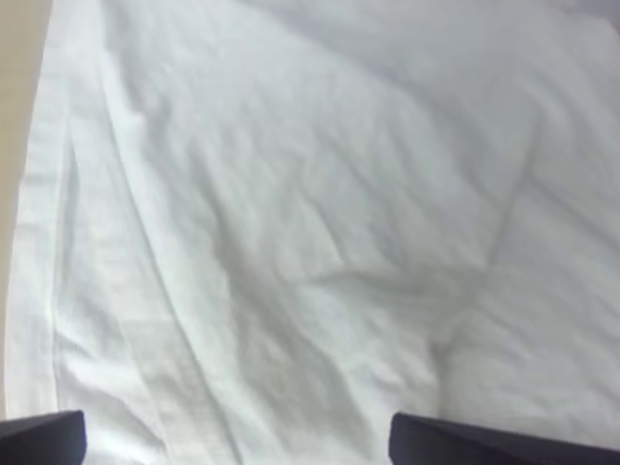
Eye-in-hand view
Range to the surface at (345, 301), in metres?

0.234 metres

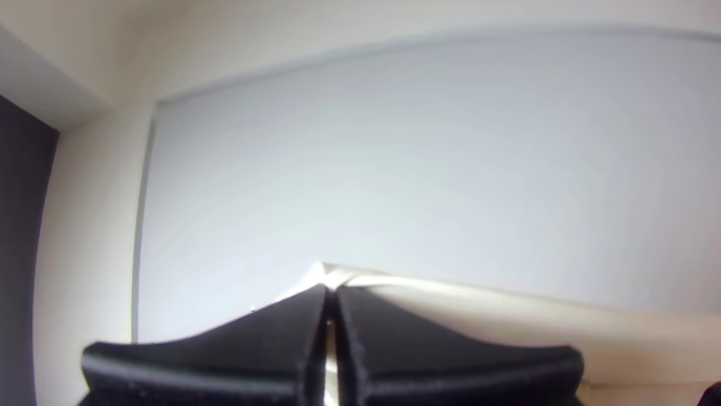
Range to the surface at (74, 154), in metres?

0.923 metres

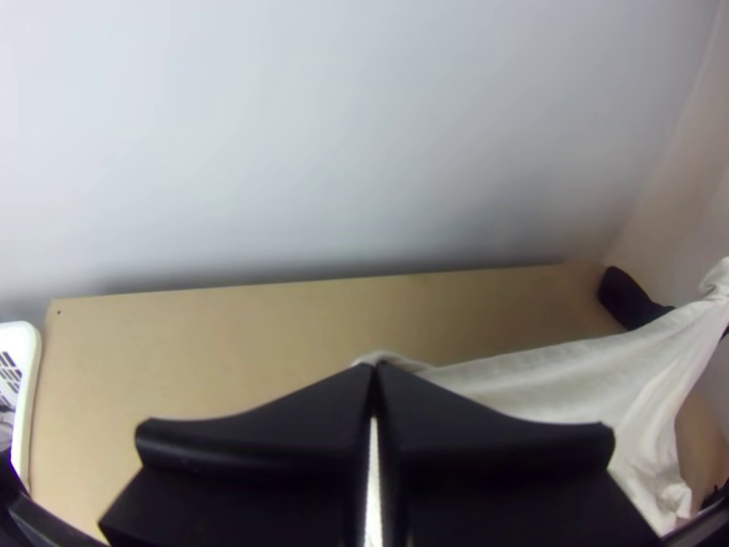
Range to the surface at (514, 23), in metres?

0.414 metres

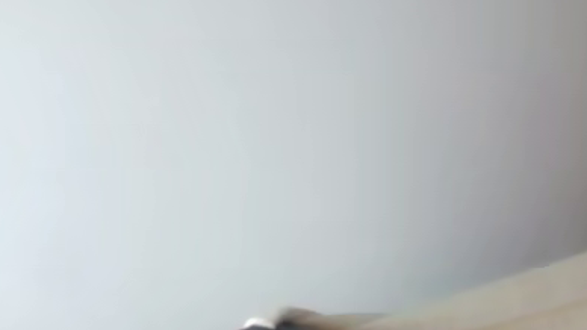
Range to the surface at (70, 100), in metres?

0.673 metres

